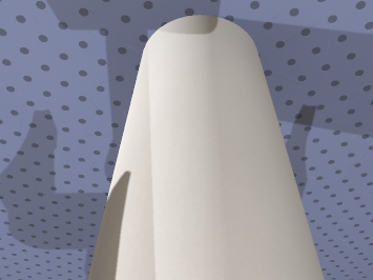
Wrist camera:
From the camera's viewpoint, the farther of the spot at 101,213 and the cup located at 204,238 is the spot at 101,213.
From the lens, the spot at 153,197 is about 10.9cm away.
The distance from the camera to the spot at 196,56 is 14.5cm.
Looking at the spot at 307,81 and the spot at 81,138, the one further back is the spot at 81,138.
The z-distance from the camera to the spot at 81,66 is 18.2cm.
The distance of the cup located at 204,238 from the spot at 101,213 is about 18.4cm.
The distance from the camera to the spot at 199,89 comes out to 13.3cm.
